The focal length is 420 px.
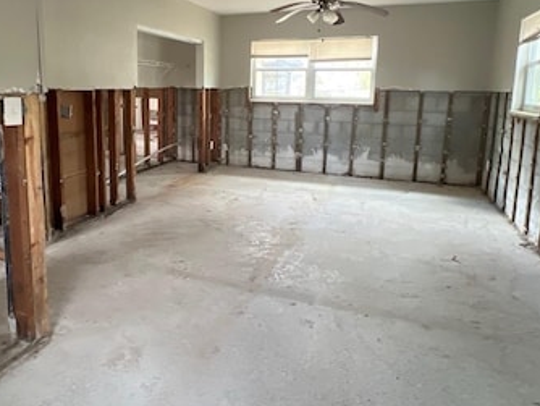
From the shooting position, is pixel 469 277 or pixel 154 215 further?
pixel 154 215

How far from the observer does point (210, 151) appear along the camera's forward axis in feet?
25.0

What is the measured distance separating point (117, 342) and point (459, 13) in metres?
6.44

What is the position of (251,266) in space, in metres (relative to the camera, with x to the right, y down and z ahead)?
(-0.19, 0.50, 3.55)

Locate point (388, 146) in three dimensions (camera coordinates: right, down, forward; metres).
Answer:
(1.86, -0.98, 6.99)

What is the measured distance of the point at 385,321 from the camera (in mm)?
2917

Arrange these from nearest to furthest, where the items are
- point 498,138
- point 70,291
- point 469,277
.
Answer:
1. point 70,291
2. point 469,277
3. point 498,138

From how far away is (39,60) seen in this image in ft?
6.80

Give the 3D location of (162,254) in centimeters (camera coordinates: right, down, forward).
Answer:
(-97, 43, 363)

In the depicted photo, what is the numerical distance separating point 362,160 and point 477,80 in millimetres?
2029

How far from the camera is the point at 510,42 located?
5.43 metres

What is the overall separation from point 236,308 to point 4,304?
5.15 feet

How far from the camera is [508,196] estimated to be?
537cm

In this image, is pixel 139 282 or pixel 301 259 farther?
pixel 301 259

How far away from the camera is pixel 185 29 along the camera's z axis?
582 cm

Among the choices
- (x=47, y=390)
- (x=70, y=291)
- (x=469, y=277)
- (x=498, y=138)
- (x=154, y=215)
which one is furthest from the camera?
(x=498, y=138)

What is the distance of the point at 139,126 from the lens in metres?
8.33

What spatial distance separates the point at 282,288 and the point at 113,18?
3.34 metres

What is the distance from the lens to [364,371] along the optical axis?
242 cm

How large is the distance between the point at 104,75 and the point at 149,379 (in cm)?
328

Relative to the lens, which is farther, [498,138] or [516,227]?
[498,138]

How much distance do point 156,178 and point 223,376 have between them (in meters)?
4.72

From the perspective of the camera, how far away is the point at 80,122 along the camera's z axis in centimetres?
415
